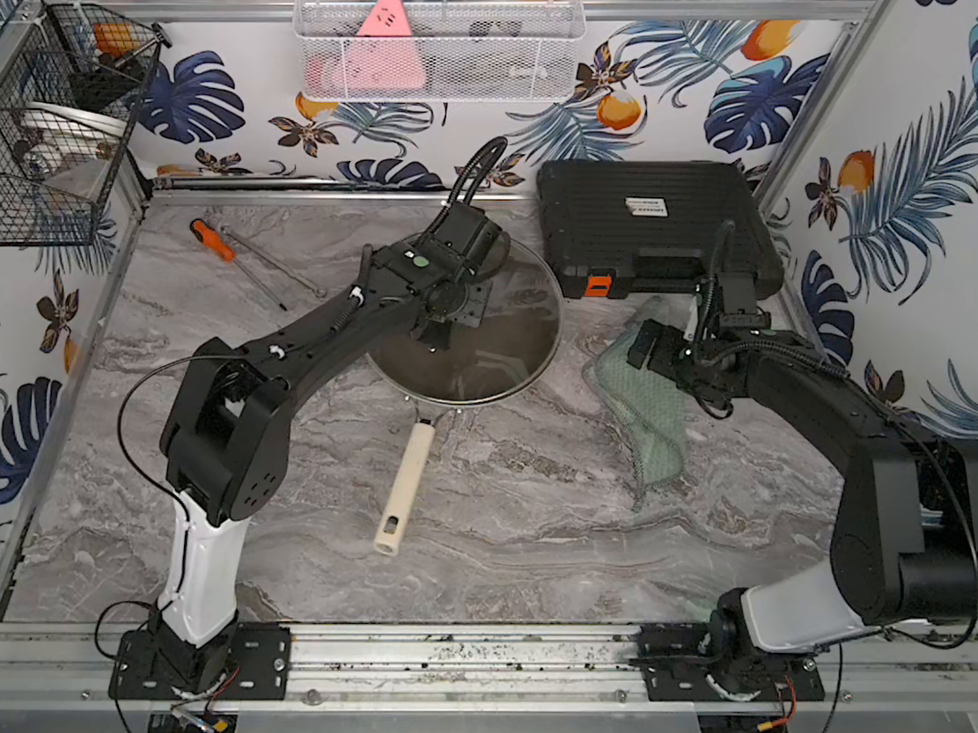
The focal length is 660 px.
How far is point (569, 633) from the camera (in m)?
0.794
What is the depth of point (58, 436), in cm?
98.1
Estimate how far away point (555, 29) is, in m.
0.965
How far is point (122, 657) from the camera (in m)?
0.758
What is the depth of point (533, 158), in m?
1.214
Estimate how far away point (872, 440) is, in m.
0.487
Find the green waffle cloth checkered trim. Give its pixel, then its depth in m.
(650, 409), 0.944 m
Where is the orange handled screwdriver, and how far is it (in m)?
(200, 229), 1.162 m
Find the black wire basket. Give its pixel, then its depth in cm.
(31, 149), 85.9 cm
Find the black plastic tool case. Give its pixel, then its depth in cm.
(626, 226), 111.3 cm
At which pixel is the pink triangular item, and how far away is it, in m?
(383, 52), 0.932 m
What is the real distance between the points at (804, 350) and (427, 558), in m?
0.507
